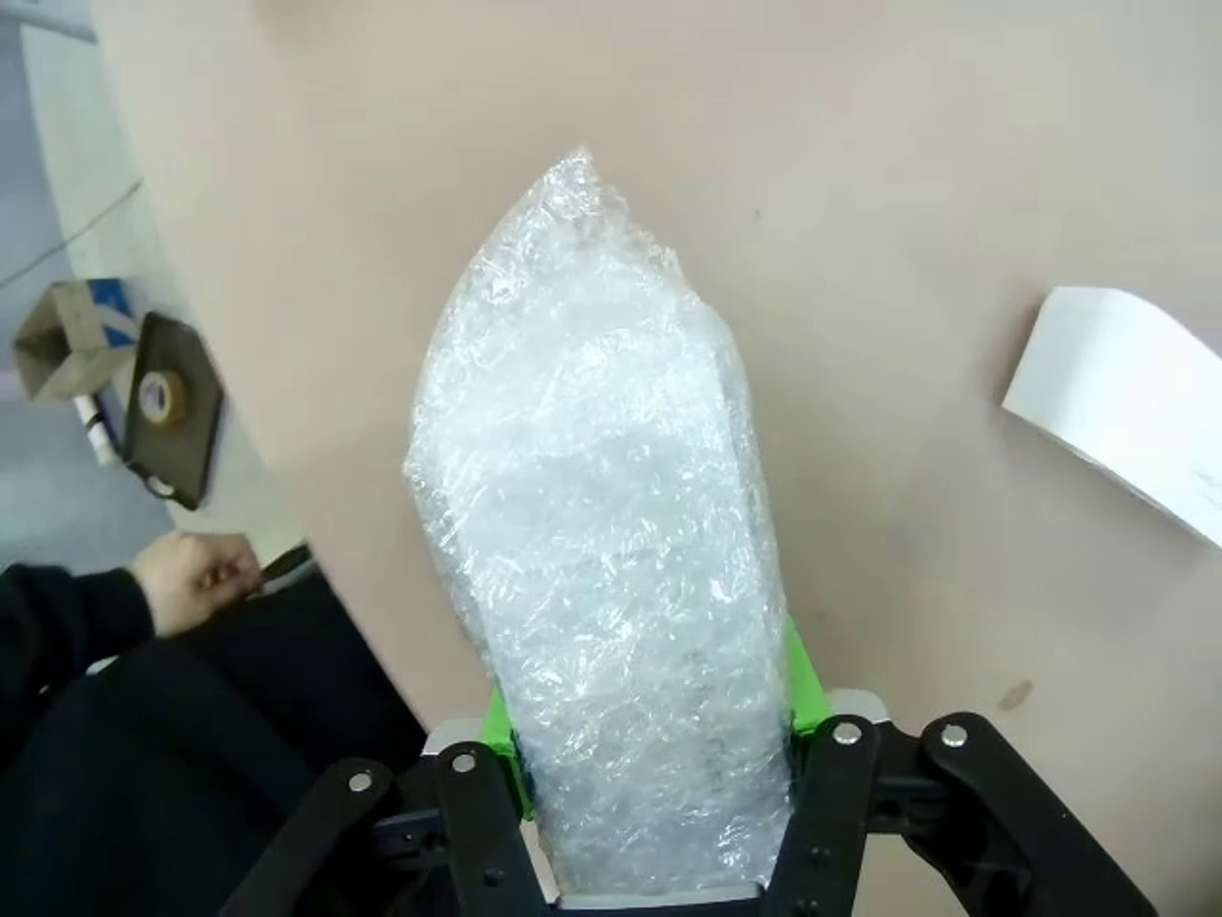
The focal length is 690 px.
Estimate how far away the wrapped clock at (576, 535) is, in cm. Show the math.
Actual size: about 5.3 cm
Endpoints: (436, 560), (765, 502)
Size in pixels = sqrt((765 - 436)^2 + (560 - 502)^2) = 334 px
Distance from the camera = focal length * actual size / size in pixels = 690 * 5.3 / 334 = 10.9 cm
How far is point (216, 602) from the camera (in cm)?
42.0
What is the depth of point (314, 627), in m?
0.425
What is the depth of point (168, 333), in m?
1.282
